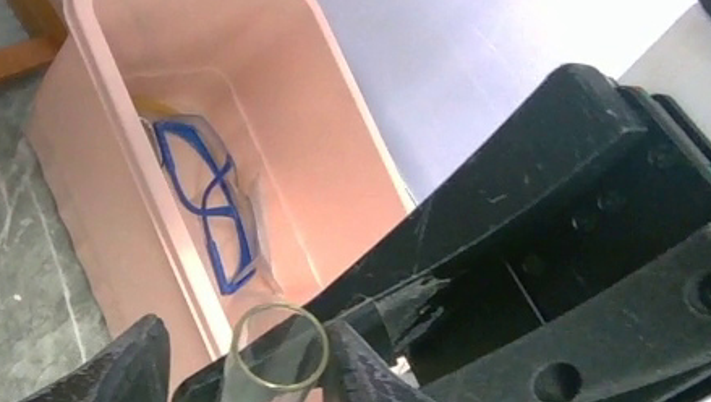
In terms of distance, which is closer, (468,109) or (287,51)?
(287,51)

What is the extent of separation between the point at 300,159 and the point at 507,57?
0.282m

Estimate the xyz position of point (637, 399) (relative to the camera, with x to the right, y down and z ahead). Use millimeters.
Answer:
(59, 42, 153)

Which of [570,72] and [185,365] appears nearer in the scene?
[570,72]

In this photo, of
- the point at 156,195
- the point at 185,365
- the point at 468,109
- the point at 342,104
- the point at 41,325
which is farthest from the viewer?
the point at 468,109

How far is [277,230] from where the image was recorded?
1.917 feet

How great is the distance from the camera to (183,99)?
57.5 cm

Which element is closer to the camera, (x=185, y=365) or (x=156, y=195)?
(x=156, y=195)

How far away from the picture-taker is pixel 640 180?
158 millimetres

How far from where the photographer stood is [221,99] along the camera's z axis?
58.6 centimetres

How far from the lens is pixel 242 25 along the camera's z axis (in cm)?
53.1

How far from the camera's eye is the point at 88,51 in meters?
0.370

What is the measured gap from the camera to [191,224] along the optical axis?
547 millimetres

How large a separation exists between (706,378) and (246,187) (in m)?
0.467

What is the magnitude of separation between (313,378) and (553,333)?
0.051 metres

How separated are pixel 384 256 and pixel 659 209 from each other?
0.059 metres

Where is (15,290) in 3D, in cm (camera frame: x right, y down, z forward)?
(-22.1, 5.8, 42.9)

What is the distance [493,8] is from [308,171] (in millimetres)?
288

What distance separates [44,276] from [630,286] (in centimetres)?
40.3

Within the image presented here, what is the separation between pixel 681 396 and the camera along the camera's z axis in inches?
6.32

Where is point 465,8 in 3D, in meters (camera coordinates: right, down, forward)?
(0.108, -0.193, 0.735)

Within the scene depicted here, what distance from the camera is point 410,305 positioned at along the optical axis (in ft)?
0.569

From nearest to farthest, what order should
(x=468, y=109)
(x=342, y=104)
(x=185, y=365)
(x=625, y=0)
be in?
1. (x=185, y=365)
2. (x=342, y=104)
3. (x=625, y=0)
4. (x=468, y=109)
